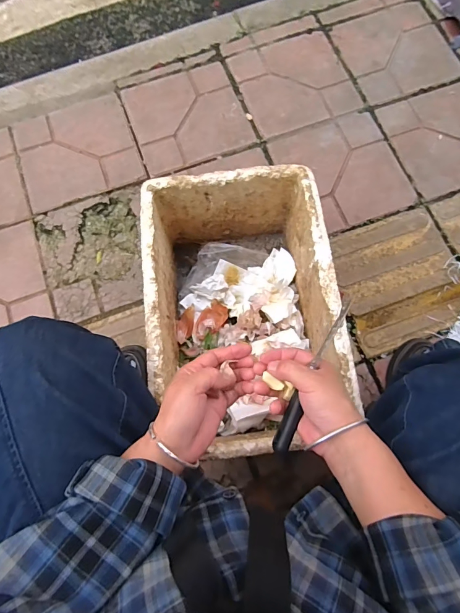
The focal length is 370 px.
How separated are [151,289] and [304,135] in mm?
634

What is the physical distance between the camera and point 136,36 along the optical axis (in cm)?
113.4

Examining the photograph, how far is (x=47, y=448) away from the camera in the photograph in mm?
341

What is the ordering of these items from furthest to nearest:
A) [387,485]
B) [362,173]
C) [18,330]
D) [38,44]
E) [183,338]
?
[38,44], [362,173], [183,338], [18,330], [387,485]

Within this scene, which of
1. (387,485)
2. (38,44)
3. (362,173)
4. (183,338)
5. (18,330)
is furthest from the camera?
(38,44)

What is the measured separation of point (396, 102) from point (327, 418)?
0.976 metres

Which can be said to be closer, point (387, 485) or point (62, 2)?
point (387, 485)

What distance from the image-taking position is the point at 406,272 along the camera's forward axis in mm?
858

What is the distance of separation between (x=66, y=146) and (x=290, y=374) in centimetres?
92.1

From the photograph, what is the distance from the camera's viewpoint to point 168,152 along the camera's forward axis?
95.5 centimetres

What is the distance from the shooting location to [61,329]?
394 mm

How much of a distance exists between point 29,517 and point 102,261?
64.5 centimetres

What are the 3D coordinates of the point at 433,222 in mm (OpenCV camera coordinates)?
(487, -202, 892)

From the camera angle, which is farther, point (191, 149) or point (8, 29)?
point (8, 29)

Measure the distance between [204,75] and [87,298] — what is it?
683 millimetres

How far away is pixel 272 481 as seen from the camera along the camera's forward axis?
0.744 metres

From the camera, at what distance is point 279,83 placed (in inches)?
39.66

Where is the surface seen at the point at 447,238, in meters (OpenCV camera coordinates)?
(0.514, -0.160, 0.881)

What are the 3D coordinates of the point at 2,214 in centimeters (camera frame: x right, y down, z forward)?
(-56.1, -22.8, 92.1)

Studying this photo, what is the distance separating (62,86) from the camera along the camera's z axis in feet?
3.374

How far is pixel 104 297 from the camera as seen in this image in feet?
2.825

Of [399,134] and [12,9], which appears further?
[12,9]

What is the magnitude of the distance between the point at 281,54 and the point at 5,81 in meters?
0.792
